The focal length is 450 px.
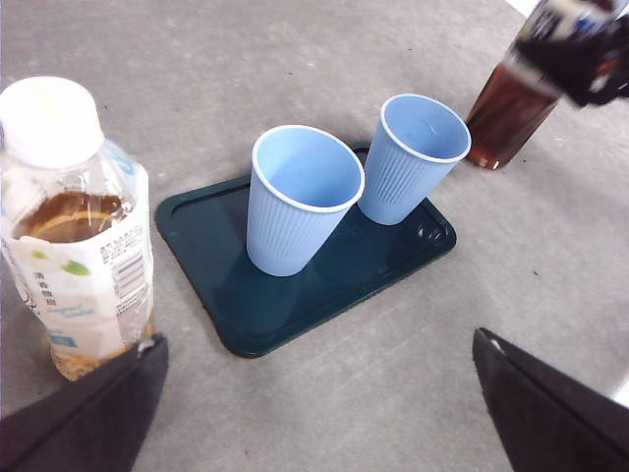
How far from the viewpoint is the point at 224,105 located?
49.5 centimetres

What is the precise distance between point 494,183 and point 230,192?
32.5 centimetres

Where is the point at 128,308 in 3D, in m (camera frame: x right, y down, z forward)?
(-0.100, 0.037, 0.232)

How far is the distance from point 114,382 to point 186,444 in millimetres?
231

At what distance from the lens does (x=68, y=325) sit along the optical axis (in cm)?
22.1

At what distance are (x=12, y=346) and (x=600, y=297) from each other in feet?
1.778

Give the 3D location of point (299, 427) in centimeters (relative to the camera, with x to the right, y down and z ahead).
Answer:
(-1.6, 13.7, 32.2)

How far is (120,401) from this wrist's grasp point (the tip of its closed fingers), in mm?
52

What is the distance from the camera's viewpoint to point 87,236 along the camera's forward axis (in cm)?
17.6

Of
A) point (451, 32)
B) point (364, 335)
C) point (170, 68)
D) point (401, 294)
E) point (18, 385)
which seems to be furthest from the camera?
point (451, 32)

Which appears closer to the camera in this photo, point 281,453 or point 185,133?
point 281,453

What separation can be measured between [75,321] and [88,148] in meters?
0.097

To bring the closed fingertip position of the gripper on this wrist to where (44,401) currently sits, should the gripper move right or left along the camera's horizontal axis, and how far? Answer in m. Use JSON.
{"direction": "left", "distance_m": 0.055}

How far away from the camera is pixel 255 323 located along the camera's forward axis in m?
0.354

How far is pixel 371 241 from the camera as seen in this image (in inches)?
17.15

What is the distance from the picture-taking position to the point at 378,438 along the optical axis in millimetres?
333

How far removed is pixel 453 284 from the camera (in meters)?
0.438

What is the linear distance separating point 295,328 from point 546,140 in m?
0.489

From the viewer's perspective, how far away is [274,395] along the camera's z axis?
33.0cm

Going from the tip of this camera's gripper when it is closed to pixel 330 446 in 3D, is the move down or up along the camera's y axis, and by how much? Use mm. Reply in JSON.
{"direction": "down", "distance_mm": 120}

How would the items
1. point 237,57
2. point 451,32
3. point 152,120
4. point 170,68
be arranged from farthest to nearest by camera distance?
point 451,32
point 237,57
point 170,68
point 152,120

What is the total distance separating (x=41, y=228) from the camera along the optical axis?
0.558 feet

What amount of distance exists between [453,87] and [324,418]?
0.512 meters

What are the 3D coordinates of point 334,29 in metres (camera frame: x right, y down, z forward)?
(0.018, -0.302, 0.653)

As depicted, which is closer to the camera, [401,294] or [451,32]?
[401,294]

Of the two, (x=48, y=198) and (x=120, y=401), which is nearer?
(x=120, y=401)

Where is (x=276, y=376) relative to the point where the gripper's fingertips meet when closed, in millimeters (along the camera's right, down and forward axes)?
(-35, 76, 216)
